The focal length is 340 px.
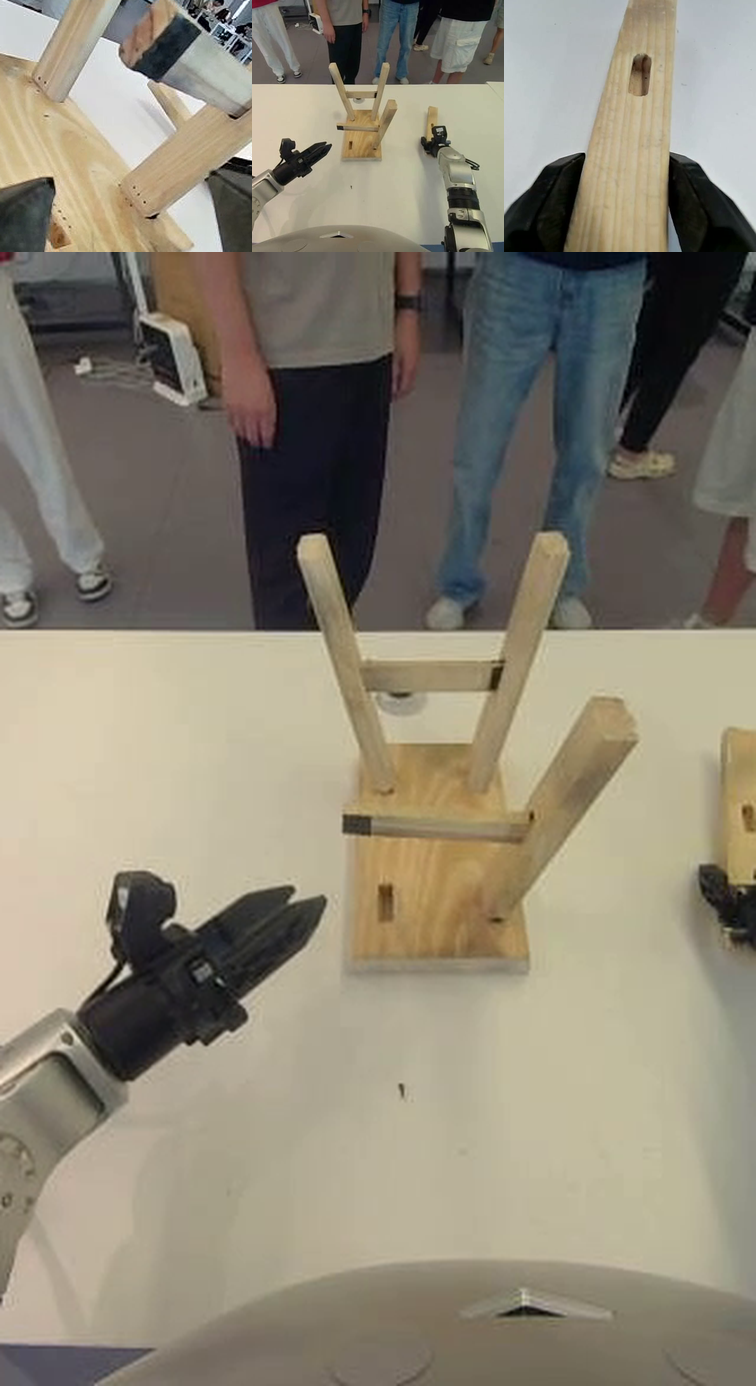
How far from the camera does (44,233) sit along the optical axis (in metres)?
0.091

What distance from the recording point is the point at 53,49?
1.014ft

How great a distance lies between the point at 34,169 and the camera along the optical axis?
223mm

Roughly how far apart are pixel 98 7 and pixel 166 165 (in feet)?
0.450

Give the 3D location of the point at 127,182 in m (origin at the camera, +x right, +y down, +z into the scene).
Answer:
(0.001, 0.045, 0.266)

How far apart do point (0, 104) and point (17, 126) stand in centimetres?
2.3

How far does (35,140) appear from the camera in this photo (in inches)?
9.89

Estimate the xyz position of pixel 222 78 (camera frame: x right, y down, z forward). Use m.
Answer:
(0.049, -0.024, 0.182)

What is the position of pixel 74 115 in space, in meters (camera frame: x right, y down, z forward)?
(-0.048, -0.009, 0.317)

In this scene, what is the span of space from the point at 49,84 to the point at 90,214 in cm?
13.9

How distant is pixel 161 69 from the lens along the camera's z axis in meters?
0.154

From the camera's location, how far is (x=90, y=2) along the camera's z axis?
11.37 inches

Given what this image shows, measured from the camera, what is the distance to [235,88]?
19.5 centimetres

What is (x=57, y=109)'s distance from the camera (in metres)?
0.309

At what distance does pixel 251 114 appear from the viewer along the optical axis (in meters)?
0.220
